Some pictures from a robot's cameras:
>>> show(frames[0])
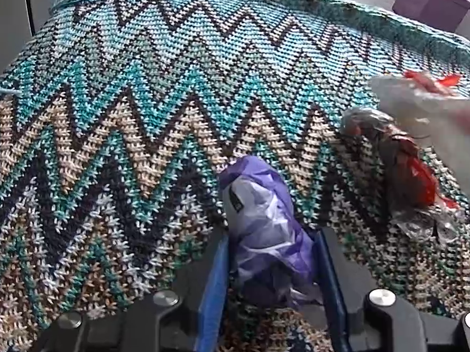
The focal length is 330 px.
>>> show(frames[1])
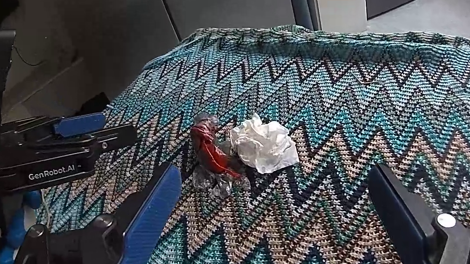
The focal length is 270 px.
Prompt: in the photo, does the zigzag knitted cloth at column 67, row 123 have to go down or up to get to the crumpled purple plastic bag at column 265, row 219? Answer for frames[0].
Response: down

